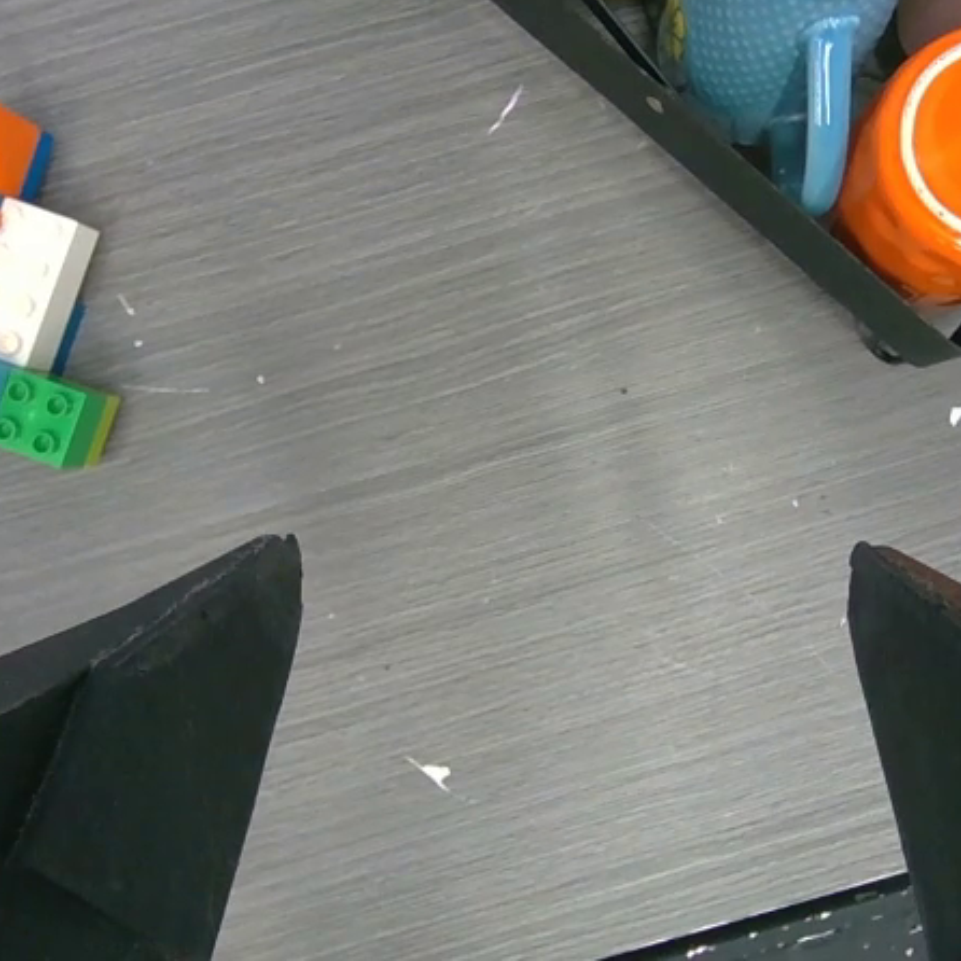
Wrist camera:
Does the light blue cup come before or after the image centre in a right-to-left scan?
Before.

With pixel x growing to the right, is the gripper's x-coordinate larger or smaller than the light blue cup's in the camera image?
Smaller.

